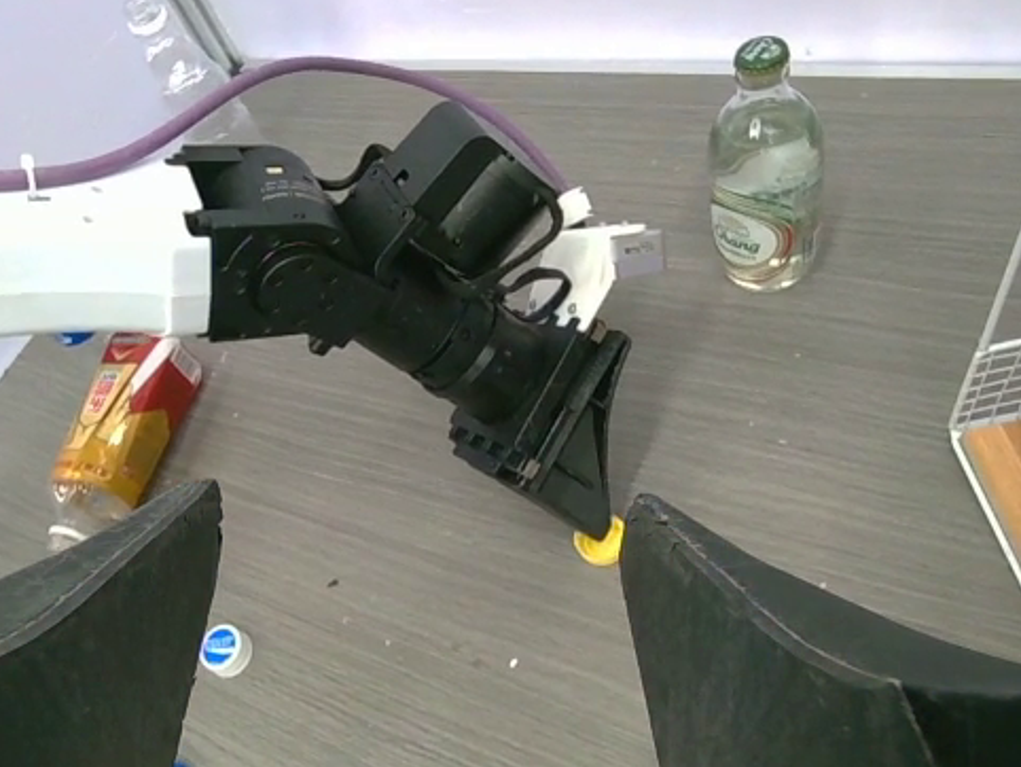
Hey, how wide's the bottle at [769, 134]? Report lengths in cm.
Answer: 6.2
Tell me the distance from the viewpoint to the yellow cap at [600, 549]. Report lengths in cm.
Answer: 48.9
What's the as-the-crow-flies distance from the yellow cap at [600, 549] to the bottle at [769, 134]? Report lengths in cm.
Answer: 25.4
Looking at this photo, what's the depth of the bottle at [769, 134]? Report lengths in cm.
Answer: 46.0
